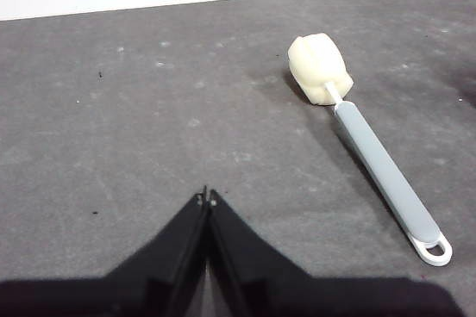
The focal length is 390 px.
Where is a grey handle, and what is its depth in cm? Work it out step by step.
Location: (411, 213)
Endpoints: (375, 180), (397, 166)
Apparent span = √((397 − 375)² + (180 − 166)²) = 26 px
Actual span ≈ 1.9 cm
Distance from the camera = focal length × actual span ÷ apparent span = 390 × 1.9 ÷ 26 = 28.5 cm
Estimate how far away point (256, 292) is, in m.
0.063
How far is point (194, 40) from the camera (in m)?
0.596
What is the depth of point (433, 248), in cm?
25.5
